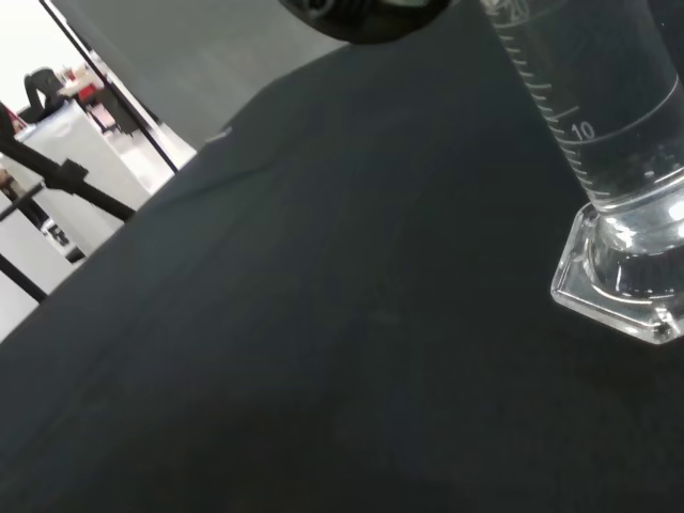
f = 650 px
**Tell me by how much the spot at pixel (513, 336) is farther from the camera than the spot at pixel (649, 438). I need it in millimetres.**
65

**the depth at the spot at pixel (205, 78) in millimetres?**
2140

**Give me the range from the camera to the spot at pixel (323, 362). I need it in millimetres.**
319

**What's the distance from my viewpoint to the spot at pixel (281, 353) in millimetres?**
347

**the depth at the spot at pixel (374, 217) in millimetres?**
418

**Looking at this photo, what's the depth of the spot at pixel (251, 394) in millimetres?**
331

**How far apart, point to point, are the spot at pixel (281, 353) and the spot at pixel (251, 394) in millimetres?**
28

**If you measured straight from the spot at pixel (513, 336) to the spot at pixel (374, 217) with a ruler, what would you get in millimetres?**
173

